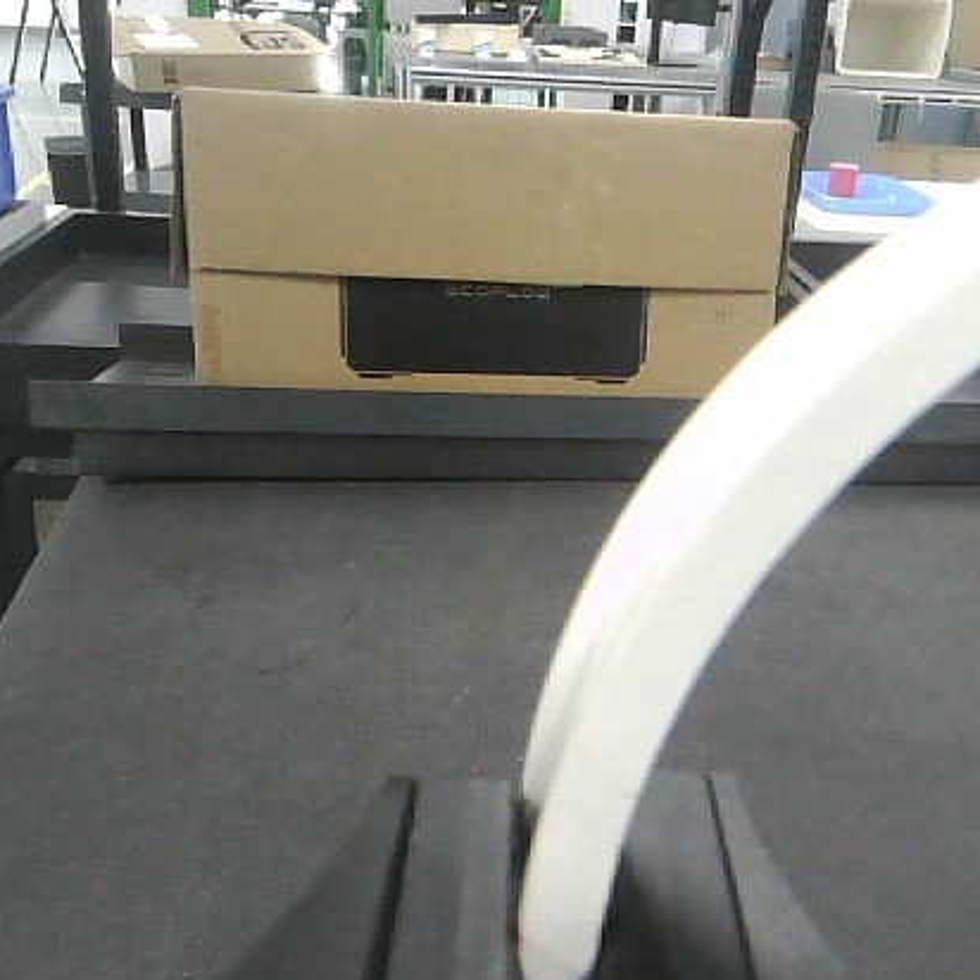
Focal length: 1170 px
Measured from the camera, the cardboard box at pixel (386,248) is 88.6 cm away.
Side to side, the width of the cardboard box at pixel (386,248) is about 21.4 cm.
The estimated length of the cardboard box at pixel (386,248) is 44.8 cm.
